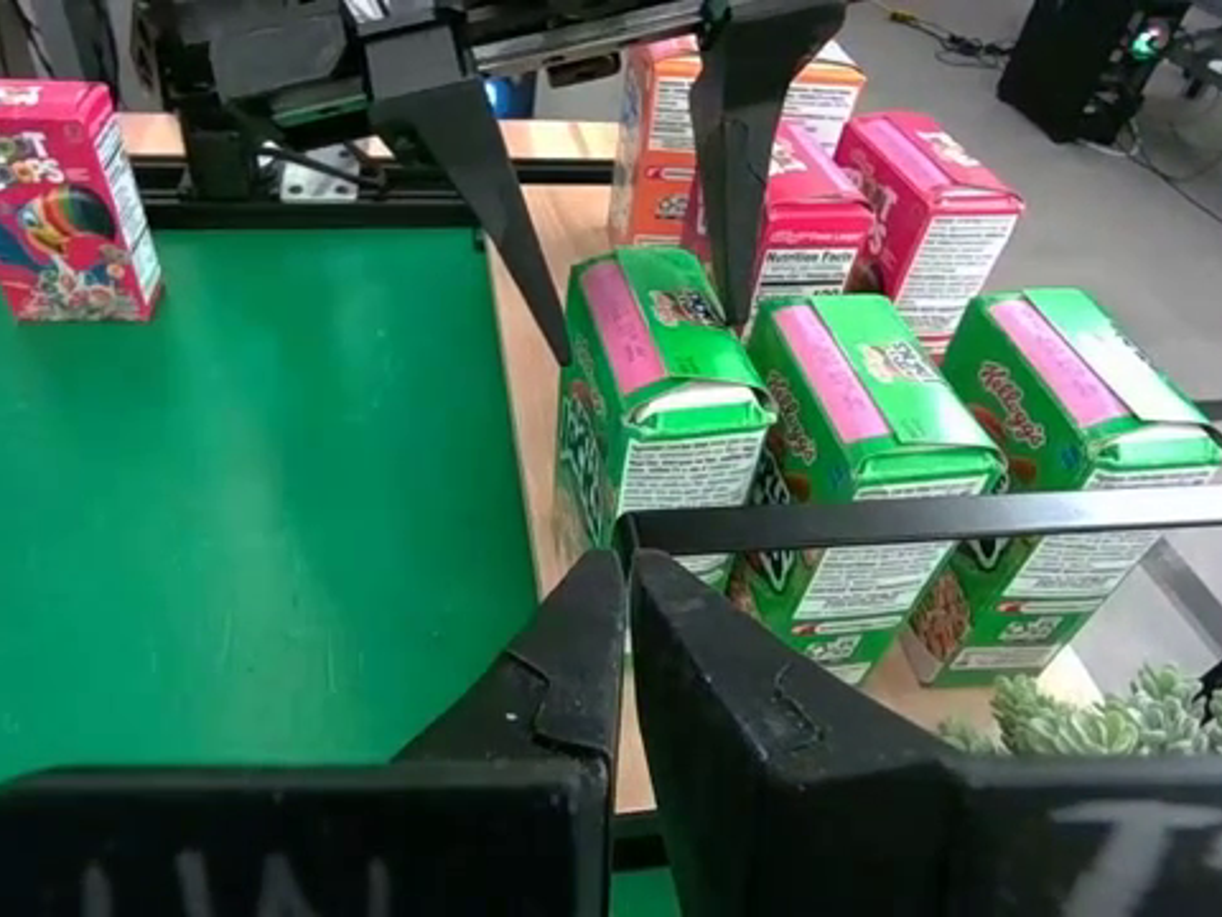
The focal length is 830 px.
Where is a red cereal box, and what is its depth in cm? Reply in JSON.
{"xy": [21, 131], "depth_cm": 39.0}
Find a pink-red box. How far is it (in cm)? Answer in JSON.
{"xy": [818, 217], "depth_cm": 29.1}
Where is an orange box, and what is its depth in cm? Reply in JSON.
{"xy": [655, 156], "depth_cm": 40.1}
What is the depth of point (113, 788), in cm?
3.4
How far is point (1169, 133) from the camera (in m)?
2.931
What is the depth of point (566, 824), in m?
0.034
